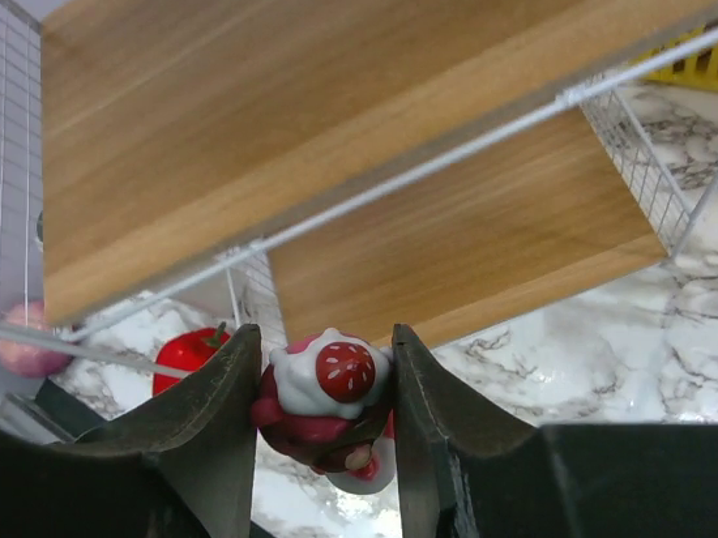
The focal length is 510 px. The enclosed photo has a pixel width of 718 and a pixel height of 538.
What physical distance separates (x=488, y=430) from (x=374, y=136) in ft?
0.407

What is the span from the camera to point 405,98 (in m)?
0.177

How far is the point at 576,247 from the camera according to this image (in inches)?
14.83

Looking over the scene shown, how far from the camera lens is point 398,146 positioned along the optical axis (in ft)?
0.565

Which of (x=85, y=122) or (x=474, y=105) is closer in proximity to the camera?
(x=474, y=105)

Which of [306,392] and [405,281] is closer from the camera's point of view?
[306,392]

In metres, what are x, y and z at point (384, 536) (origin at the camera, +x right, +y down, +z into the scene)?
(0.019, 0.196, 0.374)

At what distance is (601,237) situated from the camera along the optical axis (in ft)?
1.223

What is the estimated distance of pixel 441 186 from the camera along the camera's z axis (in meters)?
0.428

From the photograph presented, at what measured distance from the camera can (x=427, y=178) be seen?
435 mm

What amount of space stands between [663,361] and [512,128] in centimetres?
25.9

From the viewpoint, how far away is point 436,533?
66 mm

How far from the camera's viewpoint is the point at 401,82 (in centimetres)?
18.0

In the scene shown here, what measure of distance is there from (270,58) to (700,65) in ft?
1.063

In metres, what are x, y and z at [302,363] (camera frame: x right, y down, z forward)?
(-0.013, 0.021, 0.116)

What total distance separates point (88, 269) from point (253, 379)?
0.129 metres

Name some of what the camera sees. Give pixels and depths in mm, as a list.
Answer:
- pink-red figurine (317, 405): 114 mm

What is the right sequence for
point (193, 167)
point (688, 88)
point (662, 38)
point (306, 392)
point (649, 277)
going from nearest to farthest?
point (306, 392), point (662, 38), point (193, 167), point (649, 277), point (688, 88)
